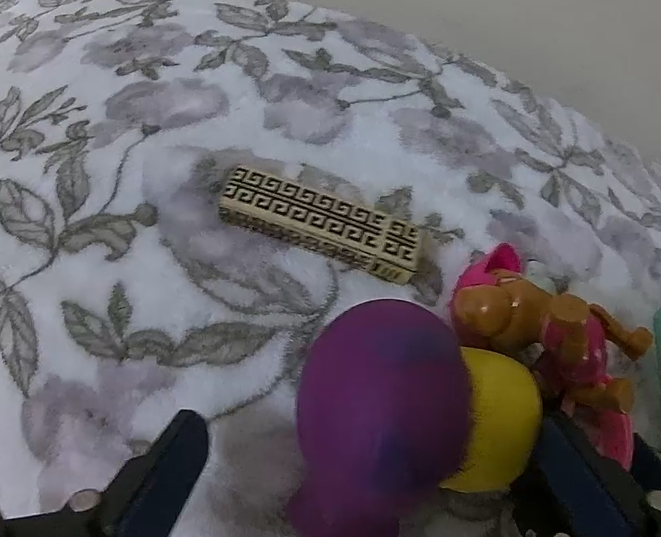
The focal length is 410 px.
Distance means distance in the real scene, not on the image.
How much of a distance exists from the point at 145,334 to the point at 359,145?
0.13 m

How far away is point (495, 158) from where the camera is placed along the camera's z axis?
0.705ft

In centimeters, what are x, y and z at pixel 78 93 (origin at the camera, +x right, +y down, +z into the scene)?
(-14.7, -10.3, 19.0)

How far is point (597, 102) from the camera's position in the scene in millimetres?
289

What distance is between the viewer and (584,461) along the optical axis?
0.07 meters

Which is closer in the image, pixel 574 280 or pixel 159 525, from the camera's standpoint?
pixel 159 525

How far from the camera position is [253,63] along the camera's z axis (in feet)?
0.72

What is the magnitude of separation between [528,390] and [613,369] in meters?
0.10

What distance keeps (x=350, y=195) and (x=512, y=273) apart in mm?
76

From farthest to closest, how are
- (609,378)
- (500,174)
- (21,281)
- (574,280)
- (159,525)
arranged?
1. (500,174)
2. (574,280)
3. (21,281)
4. (609,378)
5. (159,525)

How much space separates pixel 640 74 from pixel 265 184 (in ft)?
1.09

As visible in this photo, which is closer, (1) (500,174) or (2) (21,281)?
(2) (21,281)

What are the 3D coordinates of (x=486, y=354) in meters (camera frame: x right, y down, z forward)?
(0.046, 0.025, 0.113)

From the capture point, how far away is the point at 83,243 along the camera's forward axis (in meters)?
0.15

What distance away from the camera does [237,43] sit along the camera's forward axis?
23.0 cm

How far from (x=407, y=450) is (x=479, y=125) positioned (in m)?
0.20

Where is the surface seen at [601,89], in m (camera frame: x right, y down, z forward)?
(0.230, -0.163, 0.278)

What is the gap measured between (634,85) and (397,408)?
14.14 inches

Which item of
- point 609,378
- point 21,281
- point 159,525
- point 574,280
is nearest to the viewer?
point 159,525

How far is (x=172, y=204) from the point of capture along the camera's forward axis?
16.3cm

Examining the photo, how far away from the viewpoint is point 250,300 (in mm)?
148

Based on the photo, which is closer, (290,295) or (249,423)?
(249,423)

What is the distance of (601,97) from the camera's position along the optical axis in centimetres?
28.4
